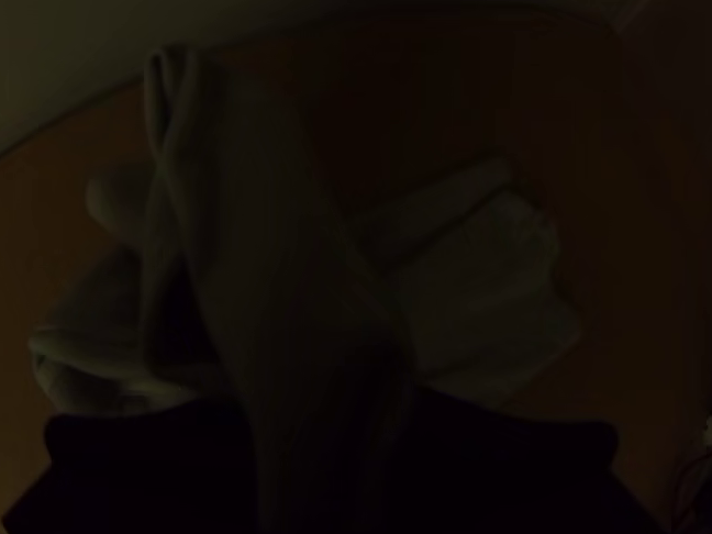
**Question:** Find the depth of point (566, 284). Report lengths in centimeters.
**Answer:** Around 32.1 cm

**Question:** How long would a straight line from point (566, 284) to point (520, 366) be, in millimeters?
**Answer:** Around 97 mm

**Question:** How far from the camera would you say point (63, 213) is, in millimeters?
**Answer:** Around 249 mm

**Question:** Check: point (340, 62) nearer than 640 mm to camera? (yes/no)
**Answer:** Yes

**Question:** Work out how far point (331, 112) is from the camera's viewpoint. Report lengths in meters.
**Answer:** Around 0.317 m

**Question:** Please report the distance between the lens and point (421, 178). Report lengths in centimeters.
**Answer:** Around 31.6 cm

